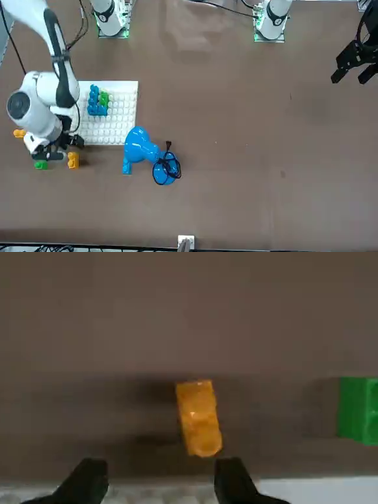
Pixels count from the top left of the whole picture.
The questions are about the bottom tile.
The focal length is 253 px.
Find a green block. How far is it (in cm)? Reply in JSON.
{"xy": [361, 409], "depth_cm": 23.7}
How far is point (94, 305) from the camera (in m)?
0.24
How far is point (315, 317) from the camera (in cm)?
25.6
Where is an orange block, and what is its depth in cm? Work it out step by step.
Position in the image: (198, 416)
Opposite edges: (193, 381), (205, 457)
Span in the image = √((205 − 193)² + (457 − 381)²) = 77 px
Real span ≈ 6.5 cm
Distance from the camera = focal length × real span / span in the image = 253 × 6.5 / 77 = 21.4 cm
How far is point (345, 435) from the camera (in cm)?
25.6
